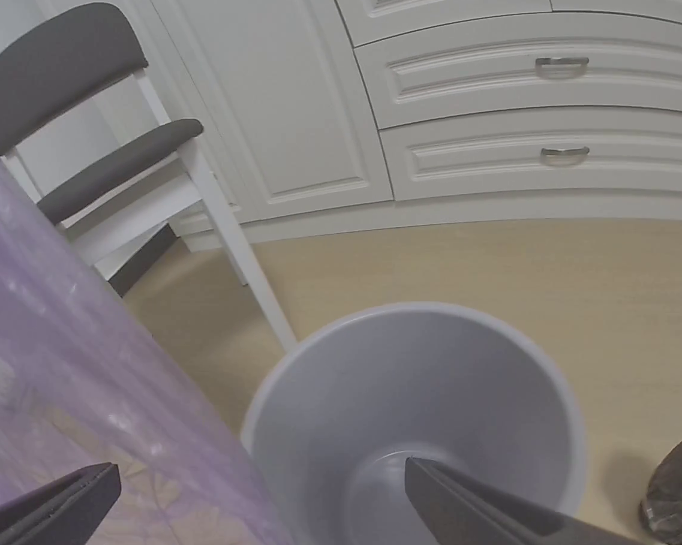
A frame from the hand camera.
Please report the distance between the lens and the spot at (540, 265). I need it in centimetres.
60.9

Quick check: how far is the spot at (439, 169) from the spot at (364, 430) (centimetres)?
60.0

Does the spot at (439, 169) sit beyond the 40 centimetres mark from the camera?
yes

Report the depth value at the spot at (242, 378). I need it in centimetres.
55.7

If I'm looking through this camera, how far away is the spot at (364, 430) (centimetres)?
33.6

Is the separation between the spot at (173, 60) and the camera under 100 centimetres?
yes

